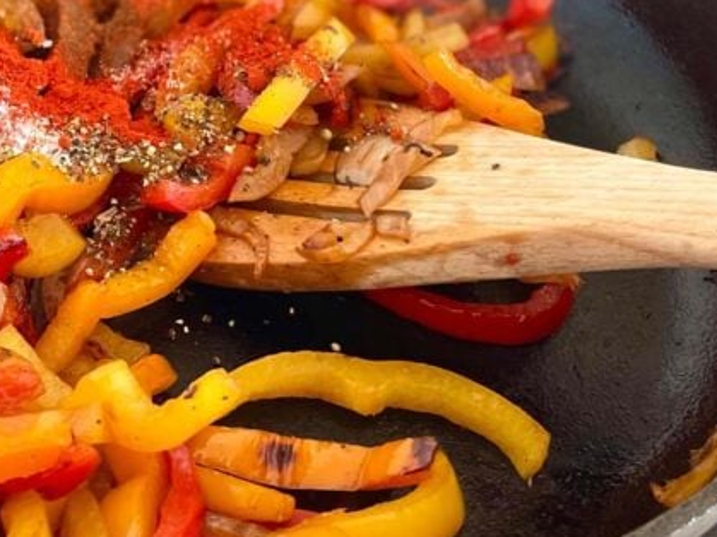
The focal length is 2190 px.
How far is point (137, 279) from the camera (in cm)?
45.7
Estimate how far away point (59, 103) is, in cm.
48.0
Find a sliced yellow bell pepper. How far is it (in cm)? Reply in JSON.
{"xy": [401, 395], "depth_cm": 45.6}
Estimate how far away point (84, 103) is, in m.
0.481
